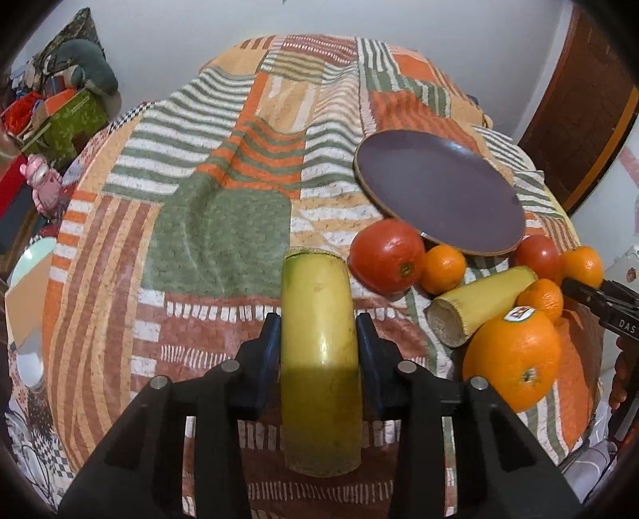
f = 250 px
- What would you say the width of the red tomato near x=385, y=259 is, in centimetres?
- 4.6 centimetres.
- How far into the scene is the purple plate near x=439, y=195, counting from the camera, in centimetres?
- 21.5 centimetres.
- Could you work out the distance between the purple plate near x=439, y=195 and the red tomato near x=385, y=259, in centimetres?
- 13.2 centimetres.
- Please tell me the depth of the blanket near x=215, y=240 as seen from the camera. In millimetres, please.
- 159 millimetres.
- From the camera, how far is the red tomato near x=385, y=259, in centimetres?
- 13.1 centimetres.
